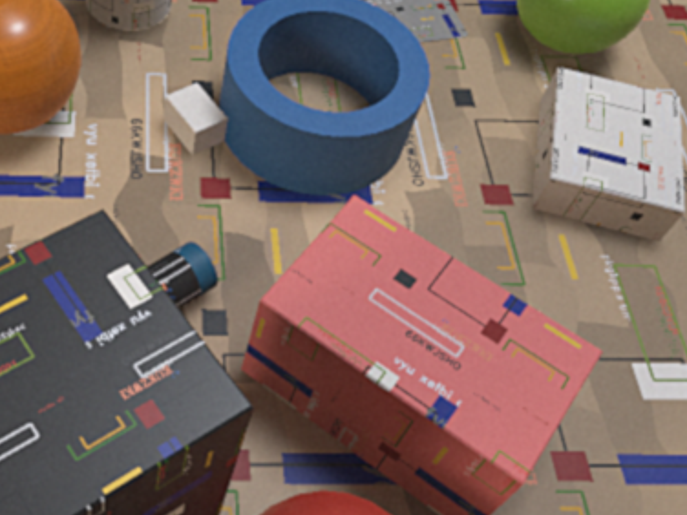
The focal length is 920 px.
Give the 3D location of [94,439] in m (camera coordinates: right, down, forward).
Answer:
(-0.057, 0.042, 0.207)

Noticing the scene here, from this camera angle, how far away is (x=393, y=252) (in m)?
0.409

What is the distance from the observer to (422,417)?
1.214 feet

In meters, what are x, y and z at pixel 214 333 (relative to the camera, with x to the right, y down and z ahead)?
(-0.062, 0.037, 0.441)

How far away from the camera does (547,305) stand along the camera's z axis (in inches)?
19.37

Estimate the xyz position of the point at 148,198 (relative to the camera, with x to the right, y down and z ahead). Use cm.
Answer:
(-10.2, -3.1, 47.7)

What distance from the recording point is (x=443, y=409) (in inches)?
14.61

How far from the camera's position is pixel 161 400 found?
0.711 ft

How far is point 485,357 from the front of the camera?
0.389 metres

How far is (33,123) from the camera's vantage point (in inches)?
18.01

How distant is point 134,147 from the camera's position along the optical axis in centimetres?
49.4

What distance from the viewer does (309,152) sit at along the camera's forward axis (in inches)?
18.64
